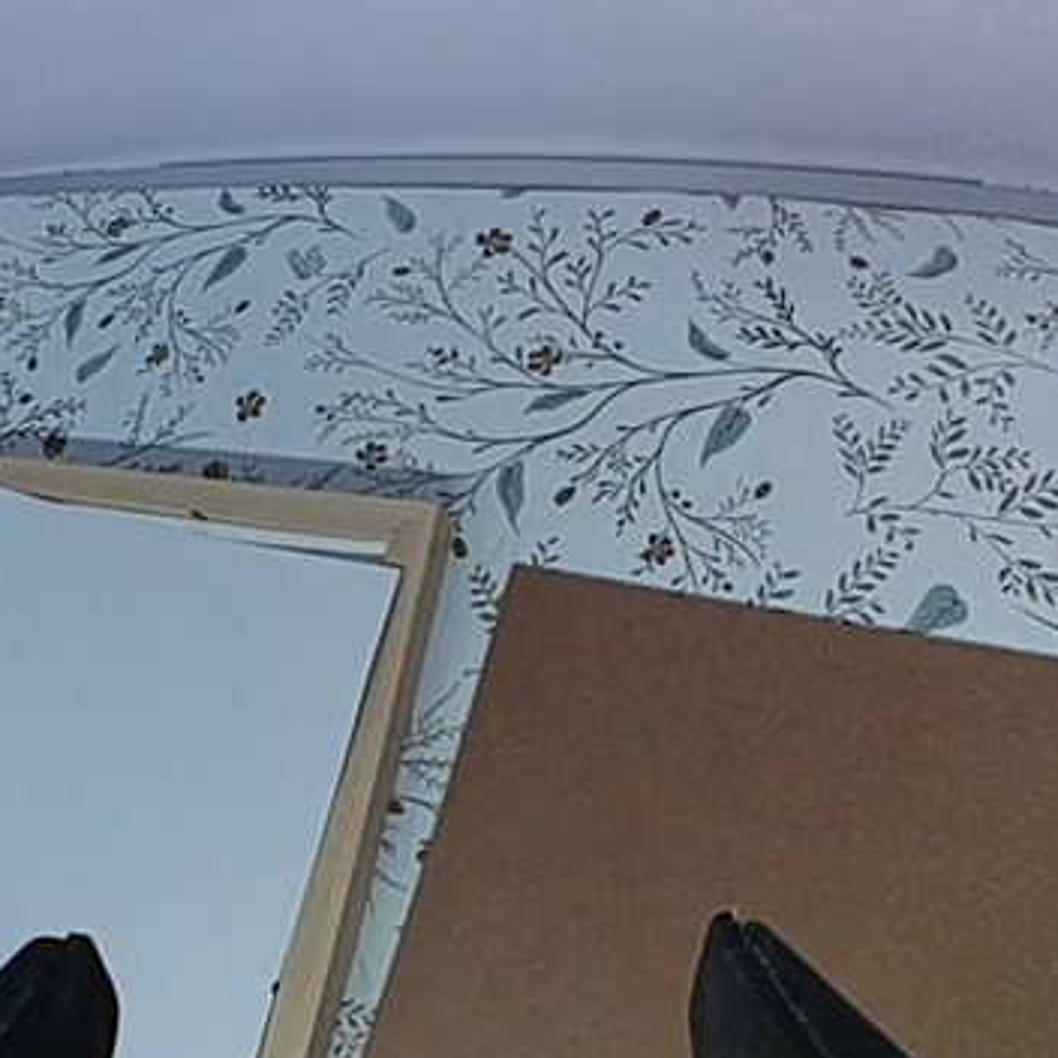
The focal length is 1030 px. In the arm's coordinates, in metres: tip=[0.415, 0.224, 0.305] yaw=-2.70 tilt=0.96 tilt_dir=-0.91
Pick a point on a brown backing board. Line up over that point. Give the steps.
Brown backing board: at (966, 822)
Where the gripper would land: (637, 956)
Offset right in the picture: about 0.129 m
Offset up in the picture: about 0.031 m
Picture right, in the arm's axes = (cos(yaw), sin(yaw)) = (cos(-2.70), sin(-2.70)) = (-0.904, -0.427)
Picture up, in the arm's axes = (-sin(yaw), cos(yaw)) = (0.427, -0.904)
Move = offset right * picture right + offset up * picture up = 0.129 * (-0.904, -0.427) + 0.031 * (0.427, -0.904) = (-0.103, -0.083) m
New position = tip + move = (0.415, 0.224) + (-0.103, -0.083) = (0.312, 0.141) m
Distance to move = sqrt((-0.103)^2 + (-0.083)^2) = 0.132 m
Lined up already (within 0.02 m)? 0.132 >= 0.02, so no
